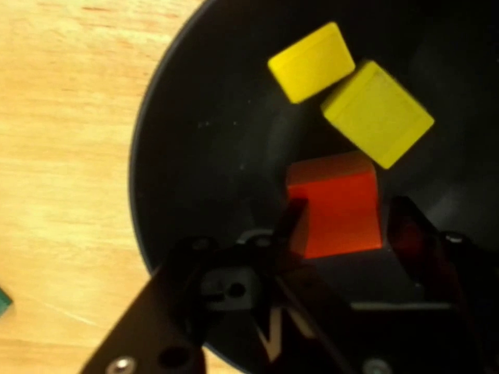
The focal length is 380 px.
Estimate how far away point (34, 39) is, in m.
0.163
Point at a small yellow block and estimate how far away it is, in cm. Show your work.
Position in the image: (312, 62)
Edges: (299, 40), (327, 87)
Size in pixels = sqrt((327 - 299)^2 + (87 - 40)^2) = 55 px
True size ≈ 1.9 cm
Distance = focal length * true size / size in pixels = 380 * 1.9 / 55 = 13.1 cm
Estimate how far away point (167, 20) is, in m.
0.160
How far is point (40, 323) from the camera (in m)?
0.227
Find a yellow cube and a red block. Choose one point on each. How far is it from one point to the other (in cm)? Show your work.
Yellow cube: pixel (379, 117), depth ≈ 14.4 cm
Red block: pixel (338, 202), depth ≈ 15.3 cm
Offset in the image plane ≈ 3.6 cm
Depth offset = 15.3 - 14.4 = 0.9 cm
Straight-line distance = sqrt(offset in the image plane^2 + depth offset^2) = sqrt(3.6^2 + 0.9^2) = 3.7 cm
